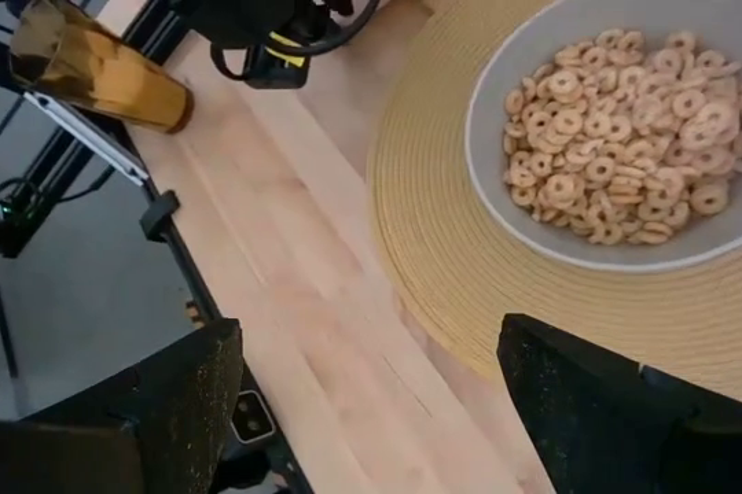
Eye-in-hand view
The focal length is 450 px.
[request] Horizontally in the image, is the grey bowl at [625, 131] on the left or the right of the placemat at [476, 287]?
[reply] right
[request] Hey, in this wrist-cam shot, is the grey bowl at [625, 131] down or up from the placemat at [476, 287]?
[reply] up
